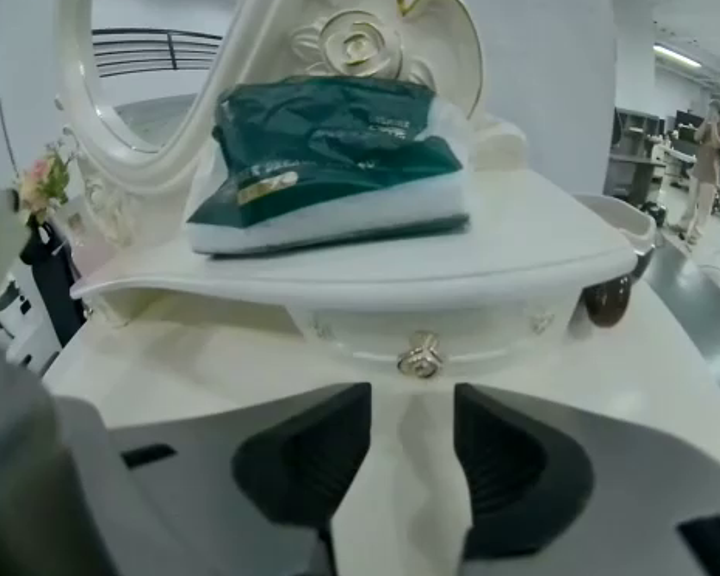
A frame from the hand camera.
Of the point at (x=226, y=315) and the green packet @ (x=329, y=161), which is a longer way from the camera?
point at (x=226, y=315)
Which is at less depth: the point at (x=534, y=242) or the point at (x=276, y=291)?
point at (x=534, y=242)
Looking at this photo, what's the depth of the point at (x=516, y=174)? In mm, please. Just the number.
139
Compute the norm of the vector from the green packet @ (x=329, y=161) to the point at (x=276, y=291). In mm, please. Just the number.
58
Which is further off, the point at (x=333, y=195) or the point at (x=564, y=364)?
point at (x=564, y=364)
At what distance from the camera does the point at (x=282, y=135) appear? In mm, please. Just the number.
96
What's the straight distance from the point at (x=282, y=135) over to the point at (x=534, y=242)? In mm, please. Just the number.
121
